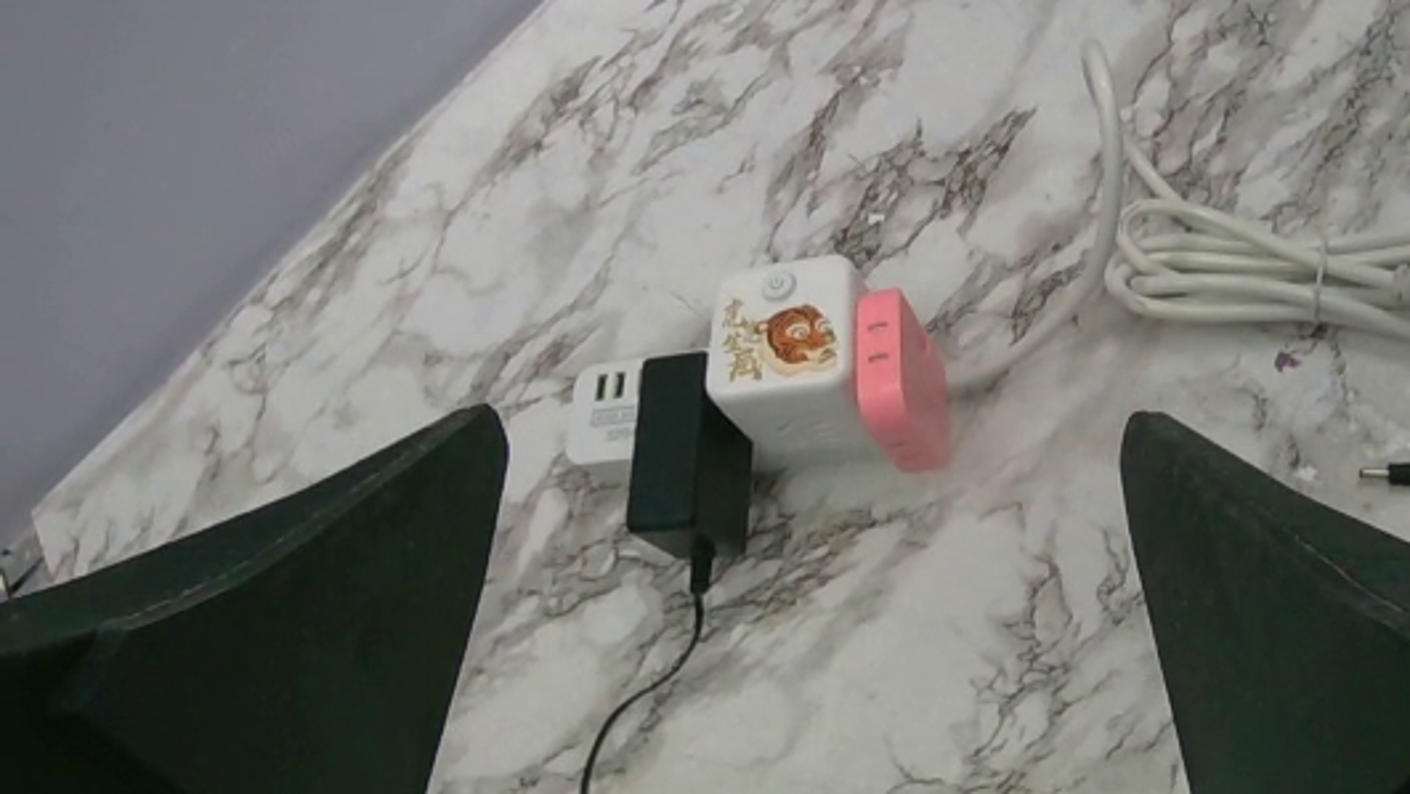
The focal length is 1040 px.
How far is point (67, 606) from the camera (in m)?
0.079
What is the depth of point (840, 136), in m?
0.535
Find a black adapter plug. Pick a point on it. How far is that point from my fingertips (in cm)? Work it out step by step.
Where the fingertips would meet: at (811, 434), depth ≈ 14.9 cm
Black adapter plug: at (694, 460), depth ≈ 39.2 cm
Ahead = object depth − fingertip depth = 39.2 − 14.9 = 24.3 cm
Right of the fingertips ≈ -5.5 cm
Down from the fingertips ≈ 4.1 cm
Straight-line distance = √(ahead² + right² + down²) = √(24.3² + (-5.5)² + 4.1²) = 25.2 cm
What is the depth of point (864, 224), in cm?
50.5
